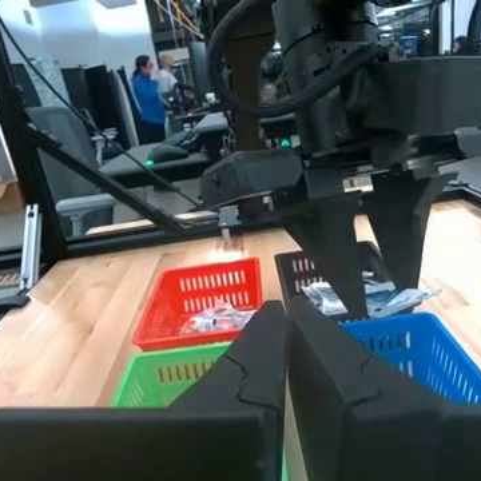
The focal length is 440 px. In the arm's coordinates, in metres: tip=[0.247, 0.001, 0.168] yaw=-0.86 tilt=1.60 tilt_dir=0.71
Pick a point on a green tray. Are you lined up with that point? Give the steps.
Green tray: pixel (162, 372)
Spot straight below the gripper: below the image
Error right in the image ≈ -0.098 m
Error up in the image ≈ 0.191 m
Image right, in the arm's axes = (cos(yaw), sin(yaw)) = (cos(-0.86), sin(-0.86)) = (0.652, -0.758)
Image up, in the arm's axes = (-sin(yaw), cos(yaw)) = (0.758, 0.652)
Move = error right * image right + error up * image up = -0.098 * (0.652, -0.758) + 0.191 * (0.758, 0.652) = (0.081, 0.199) m
Target = tip + move = (0.247, 0.001) + (0.081, 0.199) = (0.328, 0.200) m
Distance to move = sqrt(0.081^2 + 0.199^2) = 0.215 m
Lined up (within 0.02 m)? 0.215 >= 0.02, so no
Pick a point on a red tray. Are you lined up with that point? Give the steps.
Red tray: pixel (191, 286)
Spot straight below the gripper: below the image
Error right in the image ≈ -0.094 m
Error up in the image ≈ 0.352 m
Image right, in the arm's axes = (cos(yaw), sin(yaw)) = (cos(-0.86), sin(-0.86)) = (0.652, -0.758)
Image up, in the arm's axes = (-sin(yaw), cos(yaw)) = (0.758, 0.652)
Move = error right * image right + error up * image up = -0.094 * (0.652, -0.758) + 0.352 * (0.758, 0.652) = (0.206, 0.301) m
Target = tip + move = (0.247, 0.001) + (0.206, 0.301) = (0.453, 0.302) m
Distance to move = sqrt(0.206^2 + 0.301^2) = 0.365 m
Lined up (within 0.02 m)? 0.365 >= 0.02, so no
